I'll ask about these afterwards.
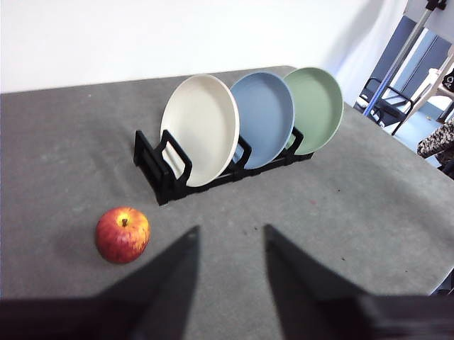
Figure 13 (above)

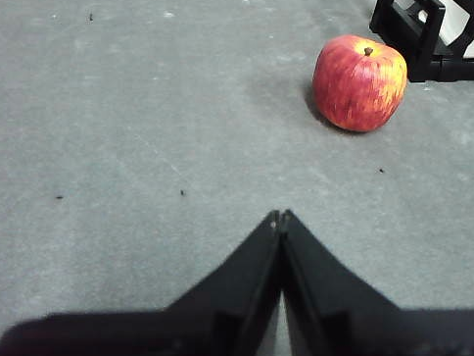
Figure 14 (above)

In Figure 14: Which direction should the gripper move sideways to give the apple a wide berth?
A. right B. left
B
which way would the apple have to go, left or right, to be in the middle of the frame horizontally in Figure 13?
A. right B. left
A
